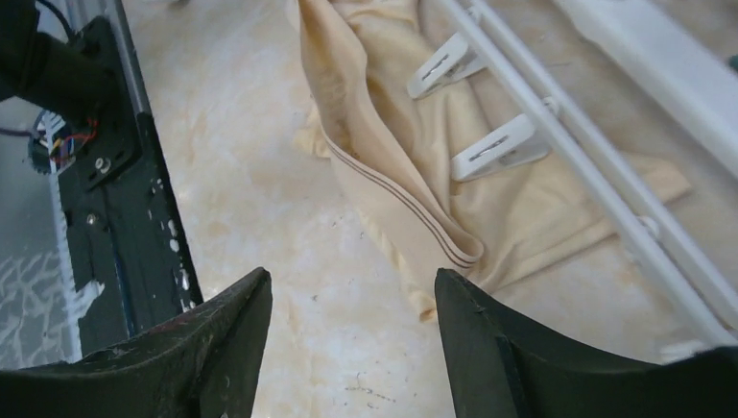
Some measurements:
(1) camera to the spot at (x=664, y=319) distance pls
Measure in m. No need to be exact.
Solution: 0.20
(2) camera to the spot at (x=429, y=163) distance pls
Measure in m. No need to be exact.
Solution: 0.24
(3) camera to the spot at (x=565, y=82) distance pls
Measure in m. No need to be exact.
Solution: 0.24
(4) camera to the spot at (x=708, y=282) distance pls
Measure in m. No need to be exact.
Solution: 0.15
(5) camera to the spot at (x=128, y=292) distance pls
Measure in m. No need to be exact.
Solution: 0.33
